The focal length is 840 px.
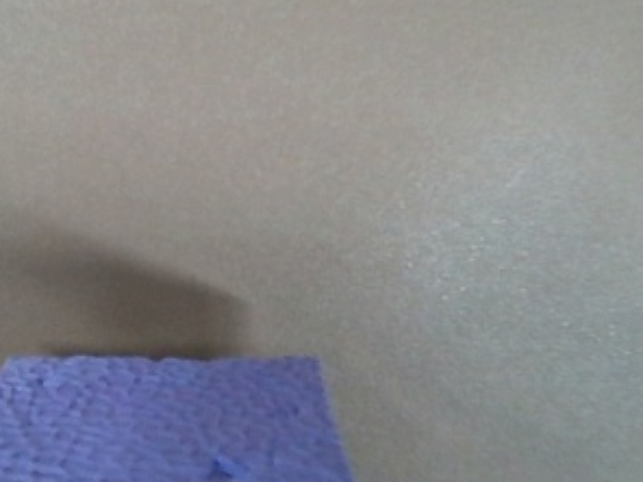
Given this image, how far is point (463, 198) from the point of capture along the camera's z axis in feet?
0.61

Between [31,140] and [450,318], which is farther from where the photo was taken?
[450,318]

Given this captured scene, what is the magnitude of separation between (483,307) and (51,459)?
108 mm

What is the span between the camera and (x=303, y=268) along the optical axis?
182 millimetres

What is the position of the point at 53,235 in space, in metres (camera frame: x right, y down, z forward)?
(-0.055, -0.001, 0.169)

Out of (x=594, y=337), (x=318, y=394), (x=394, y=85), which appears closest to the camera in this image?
(x=318, y=394)

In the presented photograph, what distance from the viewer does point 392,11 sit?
0.18m

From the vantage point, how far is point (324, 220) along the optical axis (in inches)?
7.14

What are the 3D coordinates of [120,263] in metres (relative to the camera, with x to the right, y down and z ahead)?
(-0.042, 0.005, 0.173)

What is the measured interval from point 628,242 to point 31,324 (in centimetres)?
13.2

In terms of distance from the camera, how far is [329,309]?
18.5 centimetres

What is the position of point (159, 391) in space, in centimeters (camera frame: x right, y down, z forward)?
(-2.9, 2.7, 14.8)

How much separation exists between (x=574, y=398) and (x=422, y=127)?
0.242 feet

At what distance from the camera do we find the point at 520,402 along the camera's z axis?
0.20 m

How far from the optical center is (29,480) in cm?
11.0

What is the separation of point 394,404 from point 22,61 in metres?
0.11

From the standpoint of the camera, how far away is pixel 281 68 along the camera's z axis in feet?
0.57

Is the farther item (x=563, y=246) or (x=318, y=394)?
(x=563, y=246)

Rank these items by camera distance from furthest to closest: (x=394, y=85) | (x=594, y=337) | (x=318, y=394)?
(x=594, y=337) > (x=394, y=85) > (x=318, y=394)

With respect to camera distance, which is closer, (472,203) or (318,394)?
(318,394)

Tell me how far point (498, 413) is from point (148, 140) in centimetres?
10.1

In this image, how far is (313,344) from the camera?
0.610 ft
